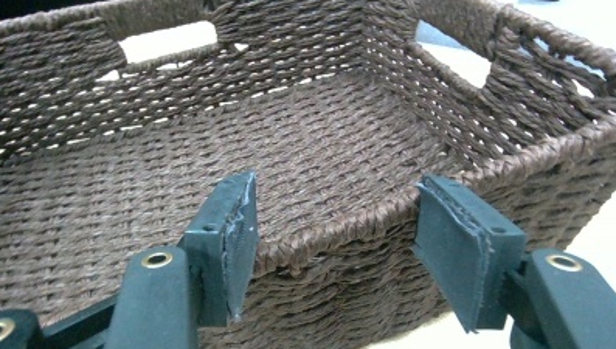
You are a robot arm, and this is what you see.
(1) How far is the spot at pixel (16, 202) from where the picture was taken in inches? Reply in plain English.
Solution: Looks like 10.8in.
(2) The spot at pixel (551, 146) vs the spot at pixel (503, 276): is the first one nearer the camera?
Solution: no
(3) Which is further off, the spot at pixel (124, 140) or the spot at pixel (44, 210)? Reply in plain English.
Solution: I'd go with the spot at pixel (124, 140).
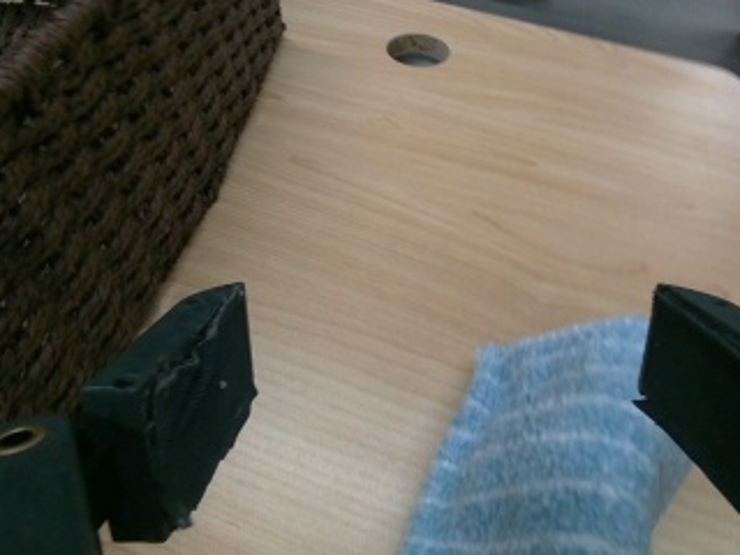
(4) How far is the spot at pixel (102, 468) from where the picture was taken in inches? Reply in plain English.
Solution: Looks like 2.5in.
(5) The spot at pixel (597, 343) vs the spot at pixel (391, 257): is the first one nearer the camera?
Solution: yes
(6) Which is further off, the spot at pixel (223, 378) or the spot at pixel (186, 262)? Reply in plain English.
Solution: I'd go with the spot at pixel (186, 262).
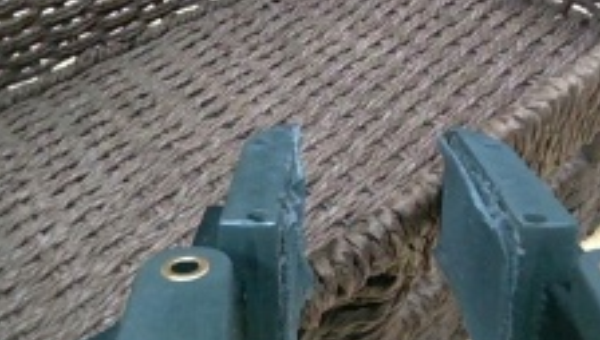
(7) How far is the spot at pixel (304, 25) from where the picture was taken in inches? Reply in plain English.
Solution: Looks like 13.1in.
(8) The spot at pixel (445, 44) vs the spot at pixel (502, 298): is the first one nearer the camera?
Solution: no
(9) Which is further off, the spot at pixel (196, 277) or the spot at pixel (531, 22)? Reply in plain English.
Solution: I'd go with the spot at pixel (531, 22).
